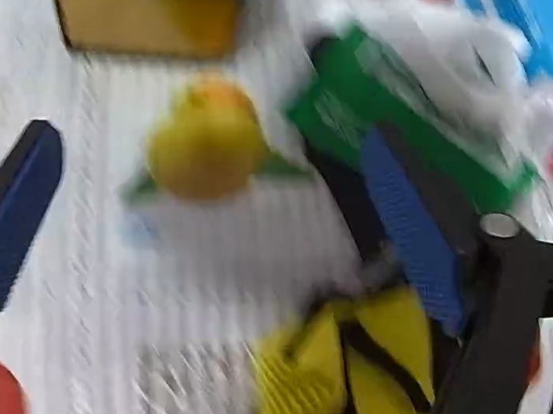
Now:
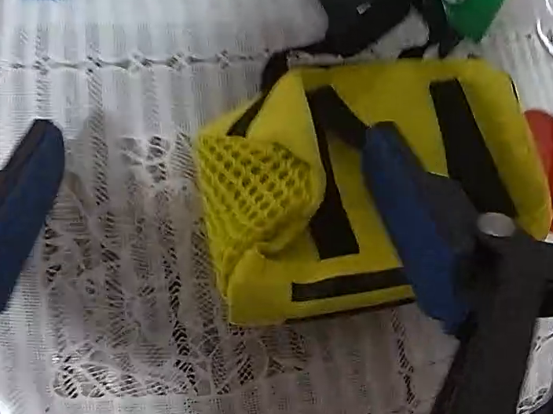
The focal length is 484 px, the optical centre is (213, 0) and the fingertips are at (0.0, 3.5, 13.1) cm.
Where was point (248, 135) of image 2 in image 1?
[294, 359]
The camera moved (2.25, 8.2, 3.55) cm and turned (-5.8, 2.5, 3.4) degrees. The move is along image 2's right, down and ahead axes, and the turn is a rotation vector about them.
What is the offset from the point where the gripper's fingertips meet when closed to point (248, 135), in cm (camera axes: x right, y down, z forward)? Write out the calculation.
Match in image 1: (294, 359)
Lens distortion: too large to triangulate
Estimated depth ≈ 12.0 cm
Right of the camera = (x - centre x) * depth / focal length = (248 - 213) * 12.0 / 484 = 0.9 cm
Down from the camera = (y - centre y) * depth / focal length = (135 - 0) * 12.0 / 484 = 3.3 cm
Offset = (right, down, depth) - fingertips = (0.9, 3.3, 12.0) - (0.0, 3.5, 13.1) = (0.9, -0.2, -1.1) cm
Between the fingers? yes
